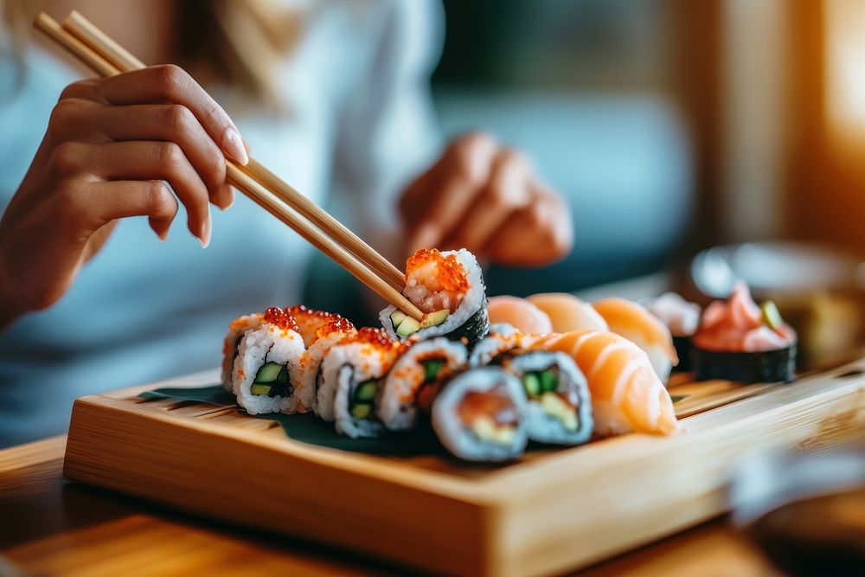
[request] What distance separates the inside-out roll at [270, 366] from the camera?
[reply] approx. 21.9 in
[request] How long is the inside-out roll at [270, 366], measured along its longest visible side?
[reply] approx. 1.7 in
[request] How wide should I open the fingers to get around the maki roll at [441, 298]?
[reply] approx. 1.7 in
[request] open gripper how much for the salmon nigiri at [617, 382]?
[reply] approx. 1.2 in
